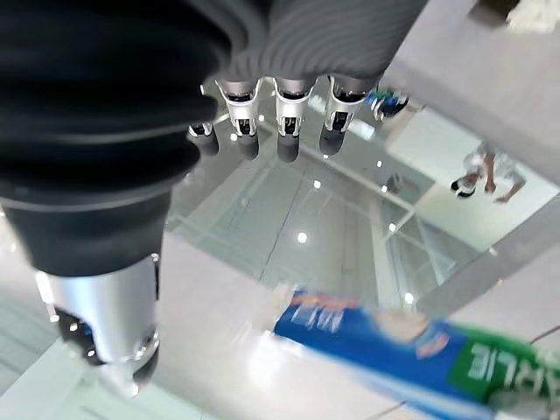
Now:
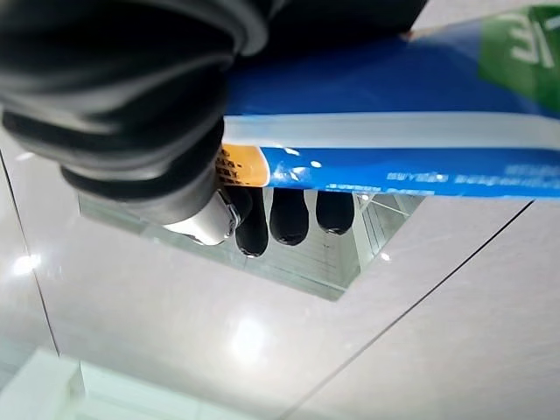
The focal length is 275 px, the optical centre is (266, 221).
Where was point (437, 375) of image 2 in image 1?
out of view
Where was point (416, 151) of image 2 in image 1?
moved
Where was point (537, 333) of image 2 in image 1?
out of view
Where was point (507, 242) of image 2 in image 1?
out of view
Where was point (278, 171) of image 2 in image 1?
moved
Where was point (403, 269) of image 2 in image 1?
hidden
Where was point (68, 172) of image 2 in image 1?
on the gripper
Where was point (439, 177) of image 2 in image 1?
moved
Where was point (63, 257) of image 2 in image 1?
hidden
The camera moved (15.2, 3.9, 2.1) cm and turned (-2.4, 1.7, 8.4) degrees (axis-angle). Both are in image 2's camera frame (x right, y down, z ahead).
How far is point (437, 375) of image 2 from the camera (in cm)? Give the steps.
Match in image 1: out of view, so can't triangulate
Depth ≈ 88.8 cm
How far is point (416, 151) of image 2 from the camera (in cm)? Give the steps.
Match in image 1: it moved, so can't triangulate
Depth ≈ 7.2 cm
